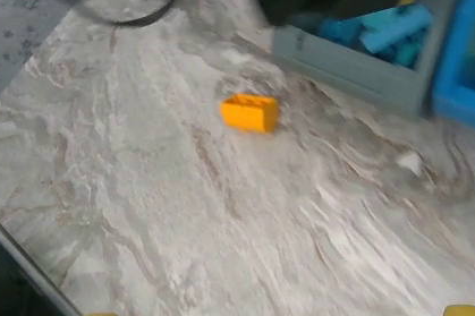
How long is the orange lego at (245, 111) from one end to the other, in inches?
2.2 inches
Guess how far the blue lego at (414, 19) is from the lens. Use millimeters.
397 millimeters
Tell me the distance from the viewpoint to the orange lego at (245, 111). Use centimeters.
42.1 centimeters
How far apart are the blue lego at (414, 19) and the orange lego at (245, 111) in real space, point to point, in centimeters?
17.5 centimeters
